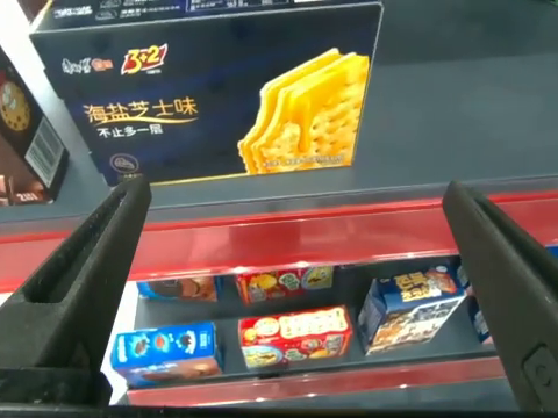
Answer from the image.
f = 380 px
Which has the larger depth value, the red shelf lip at column 278, row 238 or point column 335, row 336?
Point column 335, row 336.
Need depth of the navy cracker box at column 220, row 99 from the camera.
189 millimetres.
Point column 480, row 257 or point column 109, row 42, which one's closer?
Point column 480, row 257.
Distance of point column 513, row 95 from the lens?
283 millimetres.
